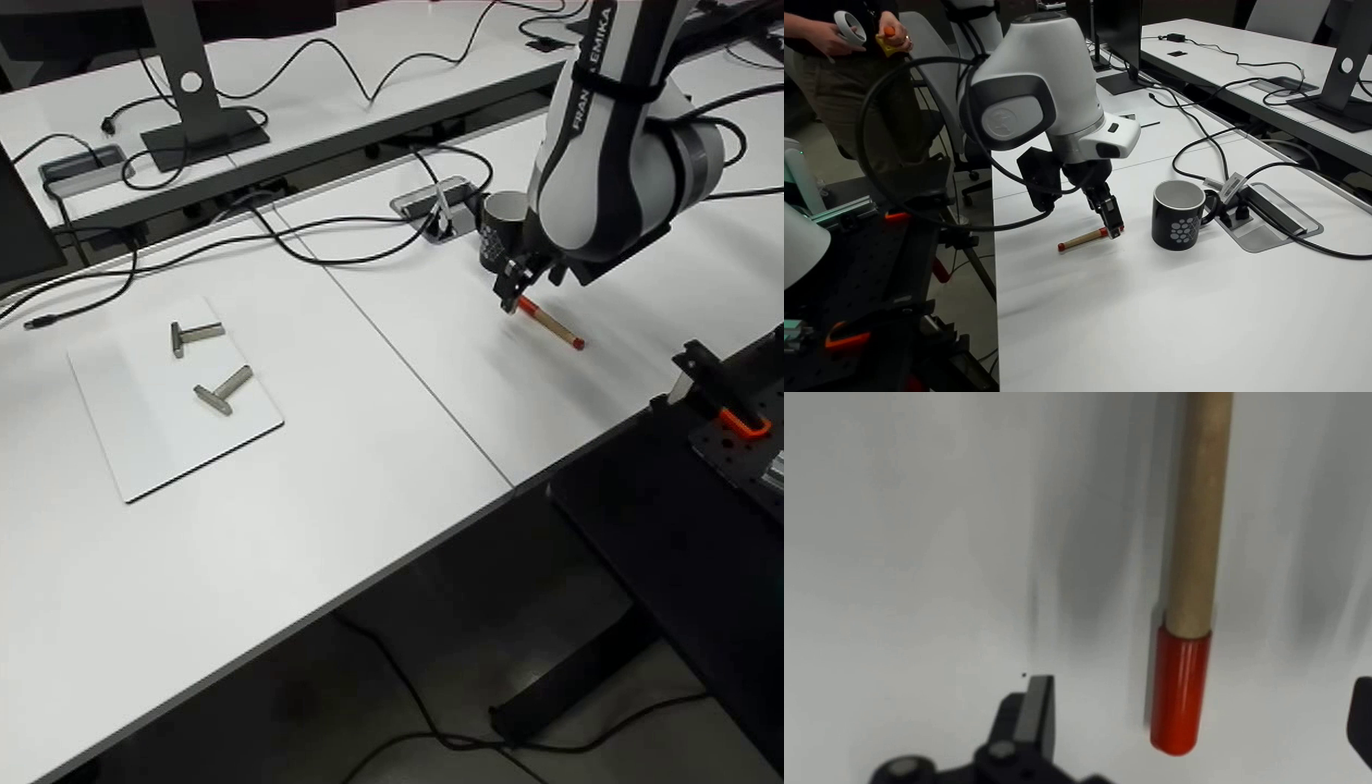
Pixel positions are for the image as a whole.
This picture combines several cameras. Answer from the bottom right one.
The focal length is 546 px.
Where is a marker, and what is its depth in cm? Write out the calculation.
Position in the image: (1200, 512)
Edges: (1170, 556), (1217, 562)
Span in the image = √((1217 - 1170)² + (562 - 556)²) = 47 px
Physical span ≈ 1.4 cm
Distance = focal length · physical span / span in the image = 546 · 1.4 / 47 = 16.3 cm
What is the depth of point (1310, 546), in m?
0.170
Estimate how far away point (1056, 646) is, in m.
0.189
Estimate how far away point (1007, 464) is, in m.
0.160
